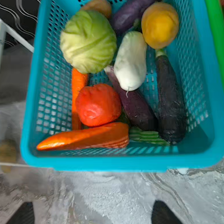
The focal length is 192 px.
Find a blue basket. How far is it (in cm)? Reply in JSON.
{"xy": [124, 164], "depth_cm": 21.6}
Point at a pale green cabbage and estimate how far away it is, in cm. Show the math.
Pixel: (88, 41)
Opposite edges: (68, 62), (109, 22)
Apparent span = √((109 − 68)² + (62 − 22)²) = 57 px
Actual span ≈ 9.2 cm
Depth = focal length × actual span / apparent span = 192 × 9.2 / 57 = 31.0 cm
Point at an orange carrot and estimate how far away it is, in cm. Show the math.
Pixel: (85, 137)
Opposite edges: (48, 137), (128, 134)
Apparent span = √((128 − 48)² + (137 − 134)²) = 80 px
Actual span ≈ 11.9 cm
Depth = focal length × actual span / apparent span = 192 × 11.9 / 80 = 28.6 cm
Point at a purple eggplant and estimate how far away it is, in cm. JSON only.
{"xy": [140, 2], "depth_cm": 34.4}
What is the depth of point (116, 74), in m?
0.290
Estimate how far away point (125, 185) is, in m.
0.309
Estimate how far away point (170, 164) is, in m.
0.198
